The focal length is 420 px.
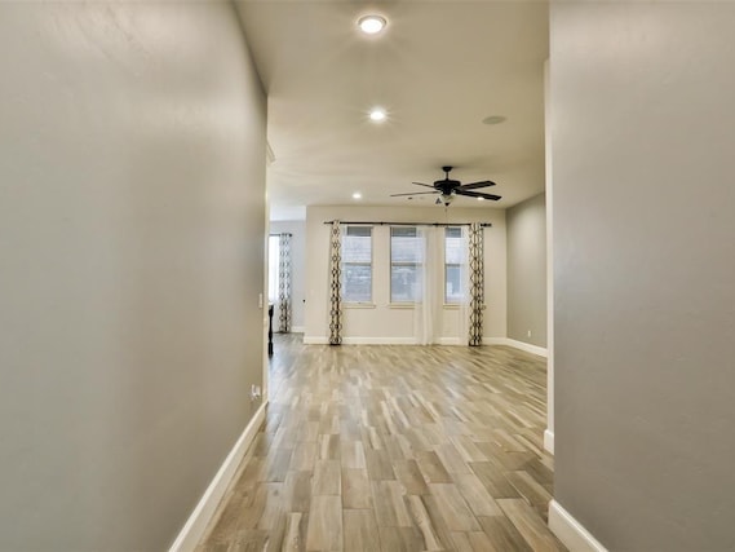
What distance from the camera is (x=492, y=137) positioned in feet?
14.9

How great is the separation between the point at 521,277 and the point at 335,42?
627cm

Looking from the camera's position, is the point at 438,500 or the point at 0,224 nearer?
the point at 0,224

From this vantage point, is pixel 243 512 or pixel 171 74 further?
pixel 243 512

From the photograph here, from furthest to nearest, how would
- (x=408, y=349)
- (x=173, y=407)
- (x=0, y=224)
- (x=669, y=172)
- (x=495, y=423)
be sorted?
(x=408, y=349) → (x=495, y=423) → (x=173, y=407) → (x=669, y=172) → (x=0, y=224)

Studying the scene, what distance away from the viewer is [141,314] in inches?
48.5

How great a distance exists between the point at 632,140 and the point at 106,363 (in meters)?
1.72

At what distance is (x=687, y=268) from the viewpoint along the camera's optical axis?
1201 millimetres

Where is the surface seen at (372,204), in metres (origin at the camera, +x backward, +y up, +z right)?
(-8.14, 1.37, 0.09)

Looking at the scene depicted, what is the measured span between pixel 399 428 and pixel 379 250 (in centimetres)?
522

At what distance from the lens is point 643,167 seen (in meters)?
1.37

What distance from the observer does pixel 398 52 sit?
283 centimetres

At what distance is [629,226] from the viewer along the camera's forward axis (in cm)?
144

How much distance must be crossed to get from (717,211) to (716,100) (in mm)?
286

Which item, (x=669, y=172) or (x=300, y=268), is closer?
(x=669, y=172)

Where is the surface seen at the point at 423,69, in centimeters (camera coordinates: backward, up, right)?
(-306, 149, 40)

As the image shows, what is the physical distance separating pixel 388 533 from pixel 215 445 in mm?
913

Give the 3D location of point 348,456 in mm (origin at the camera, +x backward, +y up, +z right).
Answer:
(-2694, -1160, -128)

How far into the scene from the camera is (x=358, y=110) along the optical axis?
3.76 meters

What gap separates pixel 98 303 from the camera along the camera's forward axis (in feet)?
3.30

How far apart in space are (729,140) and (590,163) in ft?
1.92

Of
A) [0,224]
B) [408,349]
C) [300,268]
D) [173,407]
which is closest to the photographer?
[0,224]

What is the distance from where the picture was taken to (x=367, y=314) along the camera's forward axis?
820 cm
